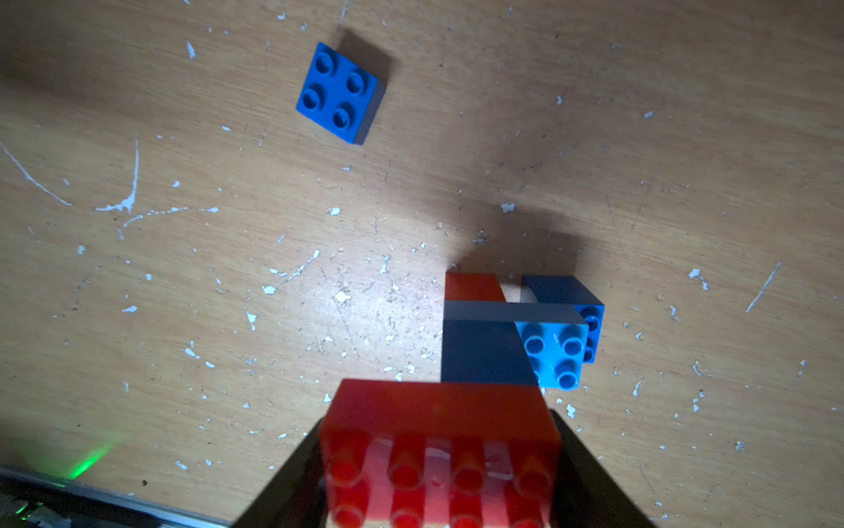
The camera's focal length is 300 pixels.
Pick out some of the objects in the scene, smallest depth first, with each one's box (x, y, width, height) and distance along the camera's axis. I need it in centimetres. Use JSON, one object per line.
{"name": "light blue toy brick", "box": [515, 322, 73, 69], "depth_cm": 13.1}
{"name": "blue toy brick", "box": [297, 43, 89, 101], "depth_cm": 14.3}
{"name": "blue toy brick", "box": [521, 275, 83, 88], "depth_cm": 16.2}

